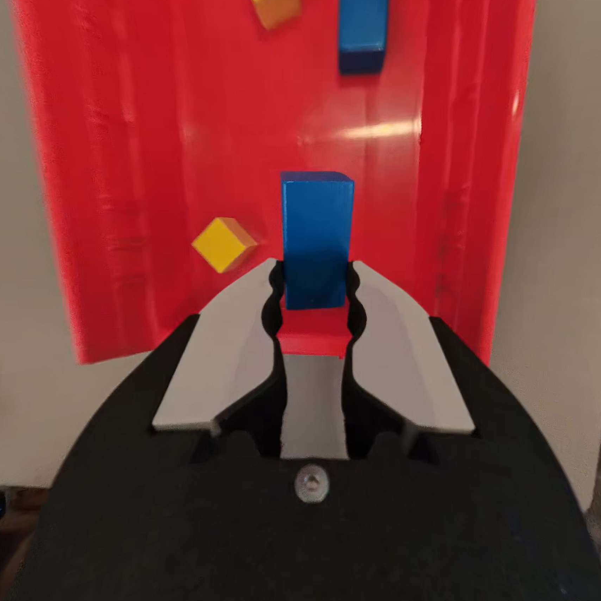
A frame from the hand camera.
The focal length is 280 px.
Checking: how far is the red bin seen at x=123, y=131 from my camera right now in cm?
17.9 cm

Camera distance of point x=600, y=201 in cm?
18.5 cm

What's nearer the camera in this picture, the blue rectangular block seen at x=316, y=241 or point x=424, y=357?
point x=424, y=357

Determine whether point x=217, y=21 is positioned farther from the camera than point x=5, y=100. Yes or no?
no

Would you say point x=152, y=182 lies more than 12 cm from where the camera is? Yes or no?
yes

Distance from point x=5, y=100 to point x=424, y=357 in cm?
37.9 cm

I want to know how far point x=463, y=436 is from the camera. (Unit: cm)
6.0 cm

